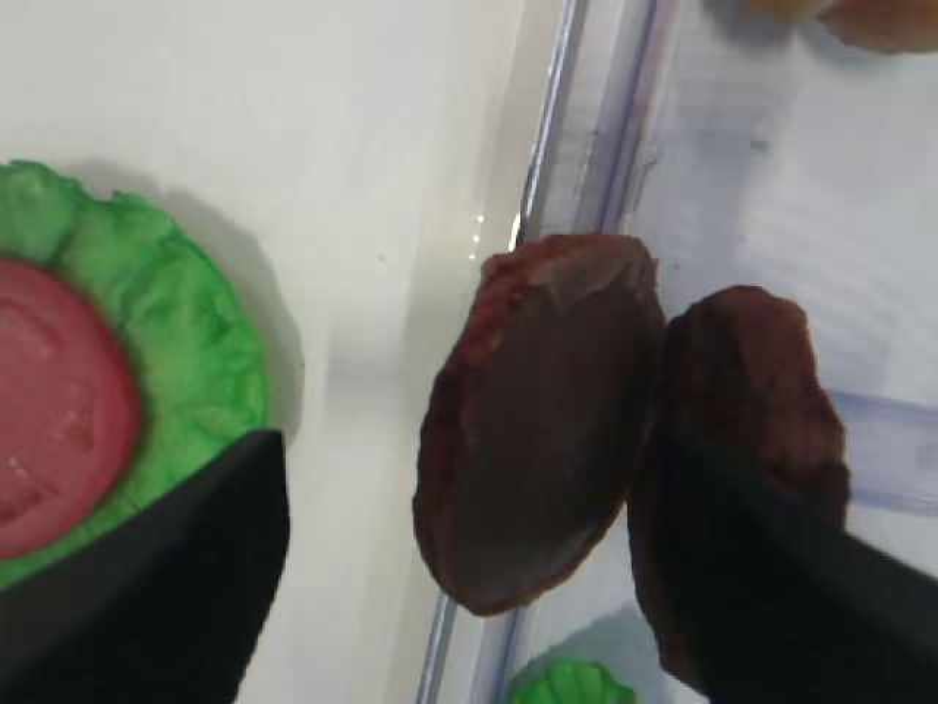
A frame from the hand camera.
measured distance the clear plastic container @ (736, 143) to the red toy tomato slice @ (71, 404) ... 192 mm
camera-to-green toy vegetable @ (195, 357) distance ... 189 mm
